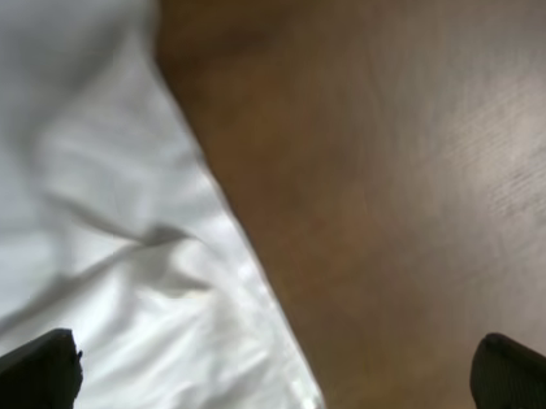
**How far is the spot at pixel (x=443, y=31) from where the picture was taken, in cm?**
About 14.9 centimetres

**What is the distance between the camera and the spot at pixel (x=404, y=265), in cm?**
About 19.4 centimetres

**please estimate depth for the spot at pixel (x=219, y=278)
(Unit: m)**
About 0.188 metres

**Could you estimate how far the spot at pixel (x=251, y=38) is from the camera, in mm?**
About 146 millimetres

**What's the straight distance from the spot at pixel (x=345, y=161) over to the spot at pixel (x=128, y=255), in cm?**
About 9.9 centimetres

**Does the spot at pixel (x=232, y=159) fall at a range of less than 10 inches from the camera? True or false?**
True

